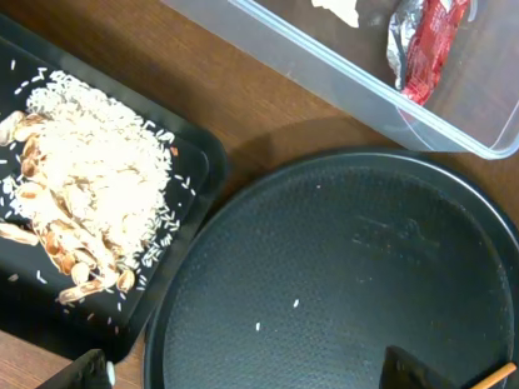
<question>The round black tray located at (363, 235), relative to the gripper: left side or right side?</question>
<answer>right</answer>
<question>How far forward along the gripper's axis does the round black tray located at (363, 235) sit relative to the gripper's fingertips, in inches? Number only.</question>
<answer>9.5</answer>
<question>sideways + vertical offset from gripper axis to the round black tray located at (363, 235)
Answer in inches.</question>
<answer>right by 3.9; down by 3.6</answer>
